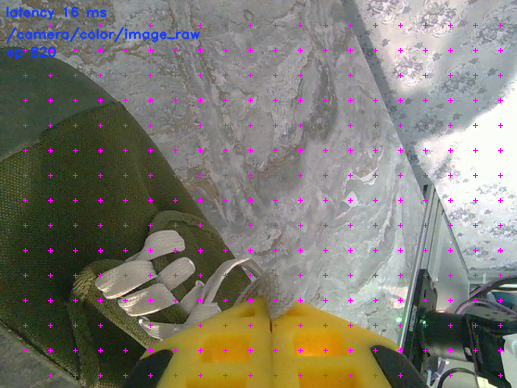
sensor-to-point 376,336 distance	67 millimeters
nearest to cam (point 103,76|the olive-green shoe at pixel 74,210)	the olive-green shoe at pixel 74,210
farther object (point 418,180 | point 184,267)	point 418,180
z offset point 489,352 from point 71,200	256 millimeters
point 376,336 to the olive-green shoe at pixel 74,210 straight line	122 millimeters
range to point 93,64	185 millimeters
